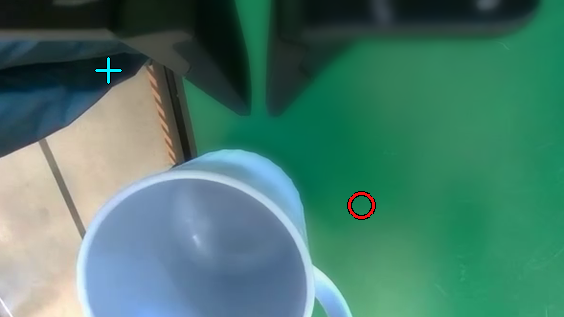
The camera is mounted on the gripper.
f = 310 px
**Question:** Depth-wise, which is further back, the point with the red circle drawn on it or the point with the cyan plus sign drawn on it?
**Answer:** point with the cyan plus sign drawn on it

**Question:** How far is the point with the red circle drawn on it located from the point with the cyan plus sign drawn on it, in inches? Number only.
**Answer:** 38.2

